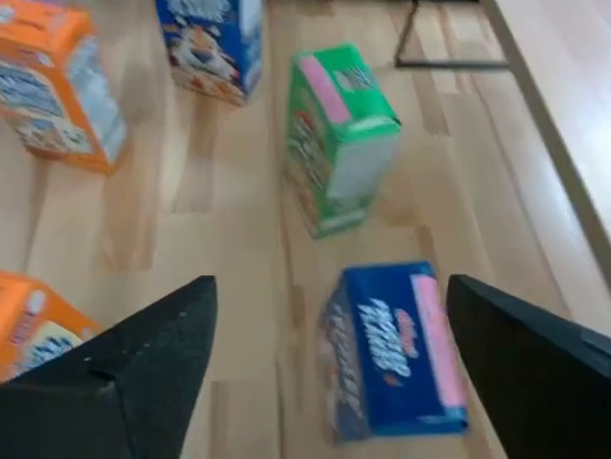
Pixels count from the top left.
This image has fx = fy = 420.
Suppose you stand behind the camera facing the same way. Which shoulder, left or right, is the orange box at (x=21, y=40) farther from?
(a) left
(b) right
(b)
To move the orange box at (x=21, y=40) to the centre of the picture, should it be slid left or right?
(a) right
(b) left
(a)
